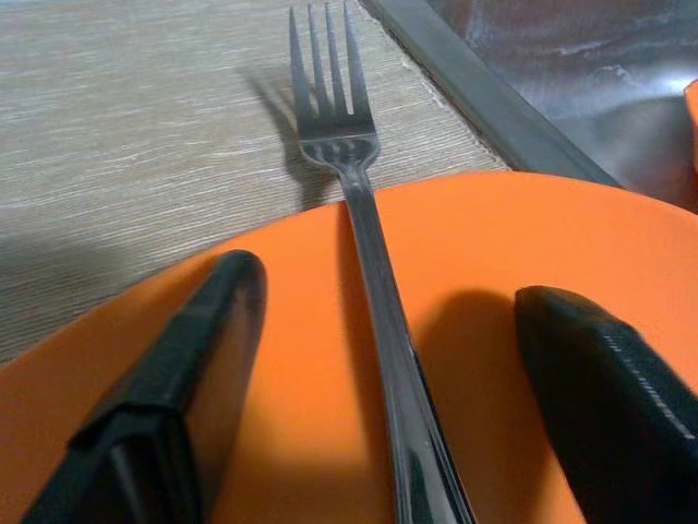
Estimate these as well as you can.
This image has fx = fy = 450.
the fork near (360, 207) depth (from camera) (centimeters) = 12
camera-to-pixel (317, 227) distance (centimeters) = 12
viewer distance to pixel (33, 326) (centimeters) = 12
range to pixel (575, 240) (centimeters) = 12
pixel (313, 236)–pixel (116, 18) distance (centimeters) = 18
